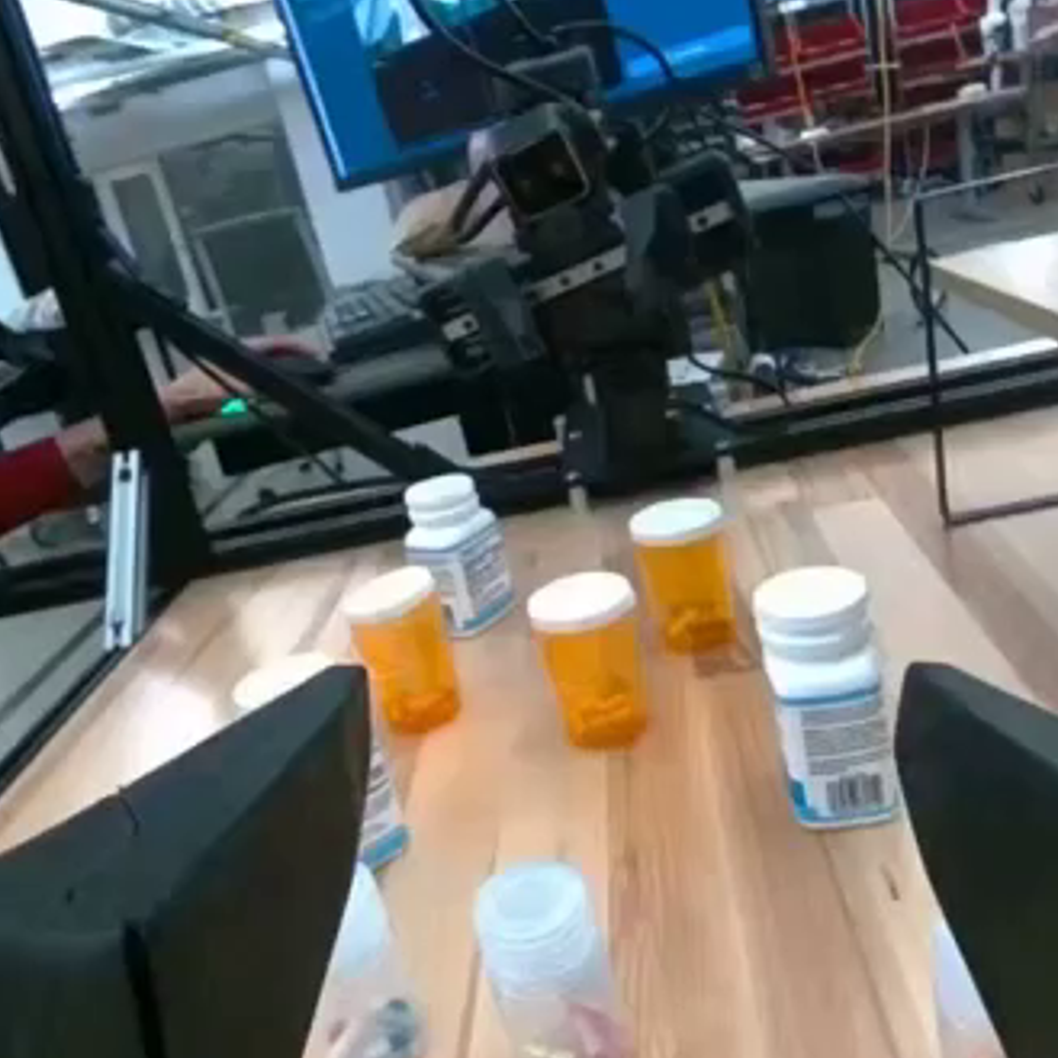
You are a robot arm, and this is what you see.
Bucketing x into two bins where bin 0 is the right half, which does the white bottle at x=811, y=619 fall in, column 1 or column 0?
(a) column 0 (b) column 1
a
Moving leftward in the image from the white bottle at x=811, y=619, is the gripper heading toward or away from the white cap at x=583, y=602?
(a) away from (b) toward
b
